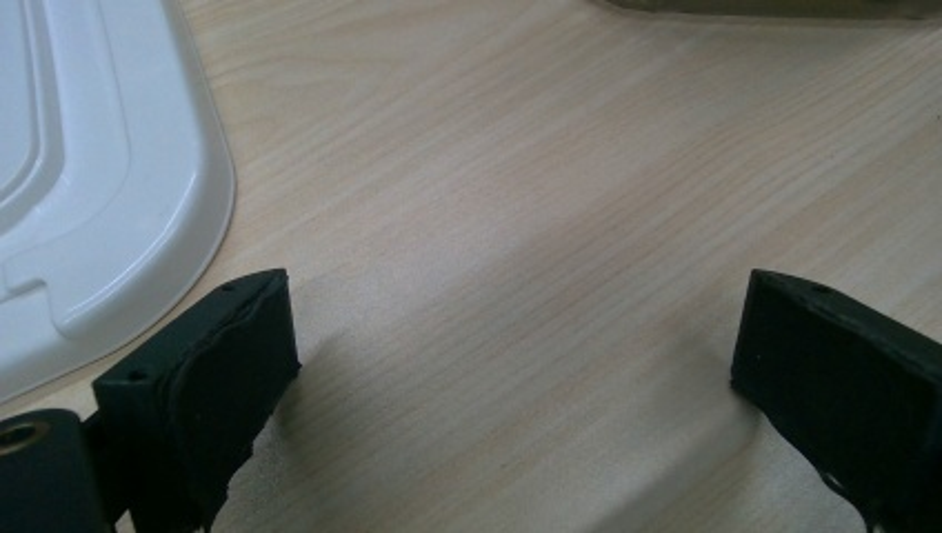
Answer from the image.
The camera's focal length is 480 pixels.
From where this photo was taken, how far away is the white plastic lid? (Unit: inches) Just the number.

4.3

